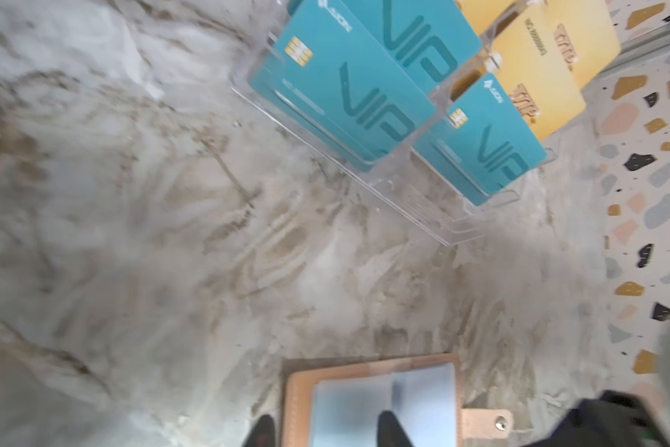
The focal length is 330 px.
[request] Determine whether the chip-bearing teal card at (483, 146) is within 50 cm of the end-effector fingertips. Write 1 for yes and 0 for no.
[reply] 1
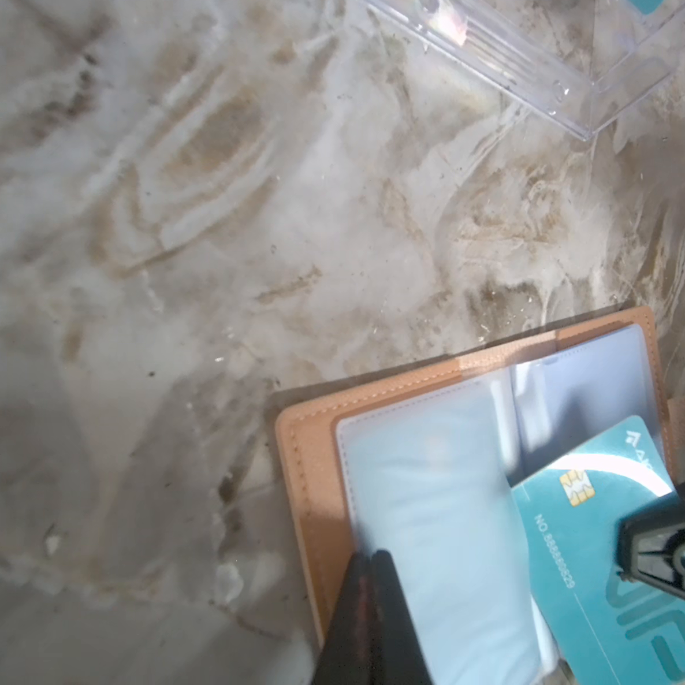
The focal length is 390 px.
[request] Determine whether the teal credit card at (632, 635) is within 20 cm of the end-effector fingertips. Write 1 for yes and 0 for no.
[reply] 1
